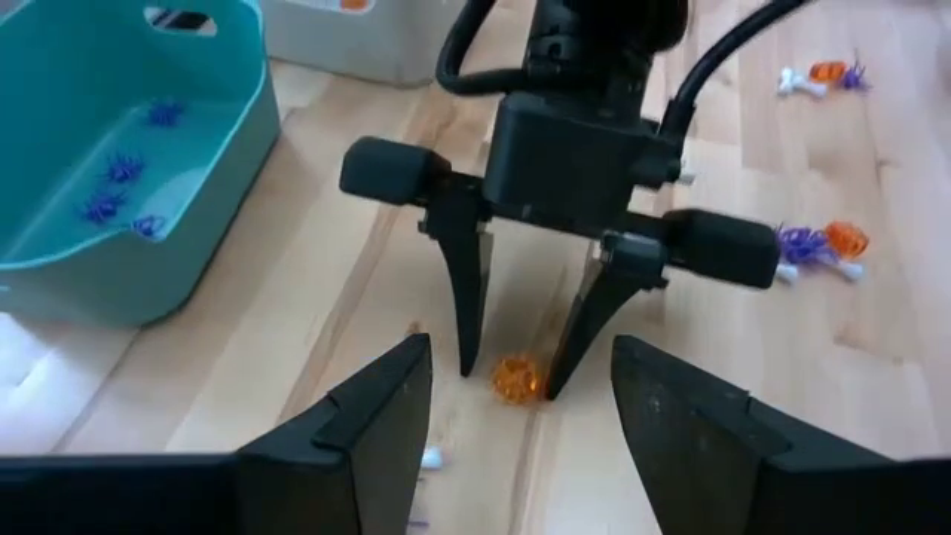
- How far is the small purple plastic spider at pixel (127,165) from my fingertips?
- Around 0.329 metres to the small purple plastic spider at pixel (127,165).
